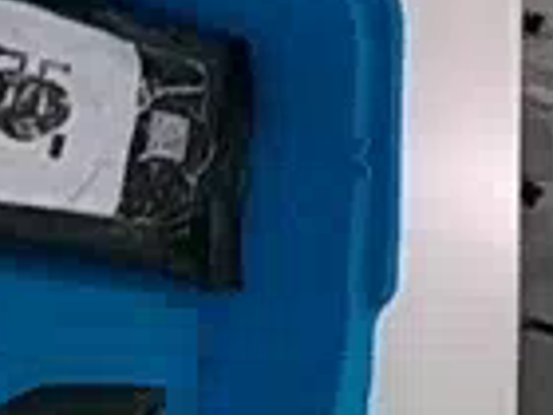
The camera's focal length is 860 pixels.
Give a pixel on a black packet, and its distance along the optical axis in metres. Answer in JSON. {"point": [25, 96], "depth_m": 0.259}
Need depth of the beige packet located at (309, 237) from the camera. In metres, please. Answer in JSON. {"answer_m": null}
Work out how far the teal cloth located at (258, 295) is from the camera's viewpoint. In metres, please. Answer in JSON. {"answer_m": null}
